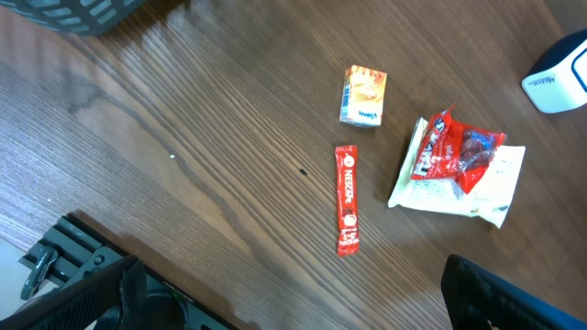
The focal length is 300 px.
[request] If a hook dragged the packet at (459, 146) horizontally until it lined up with the picture's centre, would it move right or left?
(a) right
(b) left
[reply] b
[request] Turning the photo upside down by spinning it 180 degrees, on which side would the grey plastic basket at (78, 16) appear, right or left?
(a) right
(b) left
[reply] a
